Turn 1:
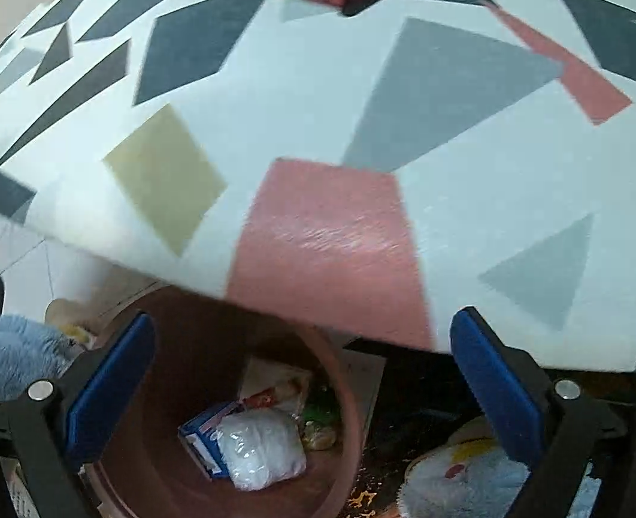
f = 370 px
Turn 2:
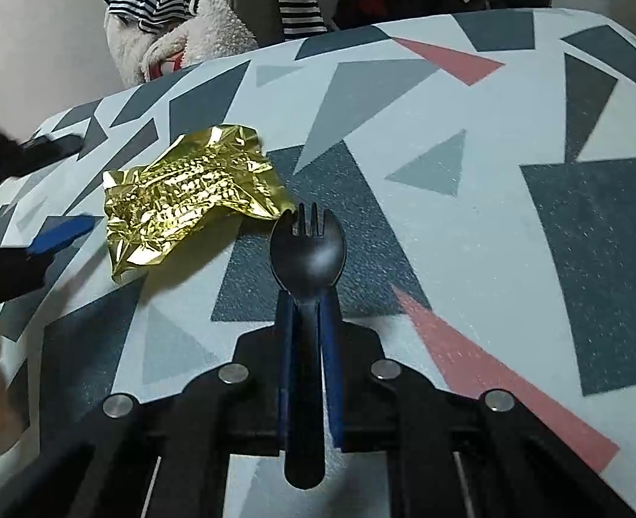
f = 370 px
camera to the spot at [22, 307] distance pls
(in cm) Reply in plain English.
That's 26.0 cm.
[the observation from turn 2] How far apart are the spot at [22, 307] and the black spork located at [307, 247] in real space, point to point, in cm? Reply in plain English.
Close to 29.9 cm.
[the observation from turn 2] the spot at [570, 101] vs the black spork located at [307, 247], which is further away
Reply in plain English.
Probably the spot at [570, 101].
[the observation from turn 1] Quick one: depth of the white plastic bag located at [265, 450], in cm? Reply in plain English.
It's 40.4 cm away.
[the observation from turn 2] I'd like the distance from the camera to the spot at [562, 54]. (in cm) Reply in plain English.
Estimated at 24.5 cm.
